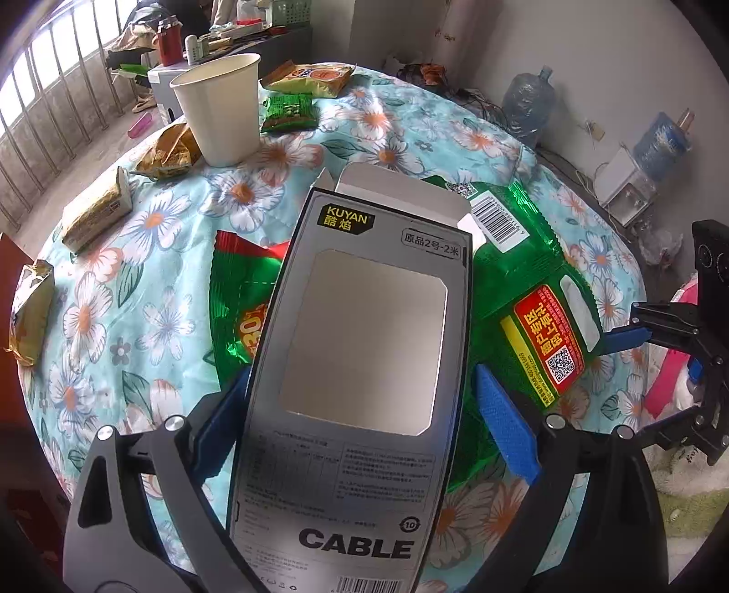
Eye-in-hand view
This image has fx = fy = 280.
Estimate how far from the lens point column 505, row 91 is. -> approx. 115.7 cm
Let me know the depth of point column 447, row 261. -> approx. 11.9 cm
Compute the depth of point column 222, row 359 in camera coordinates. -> approx. 11.2 cm
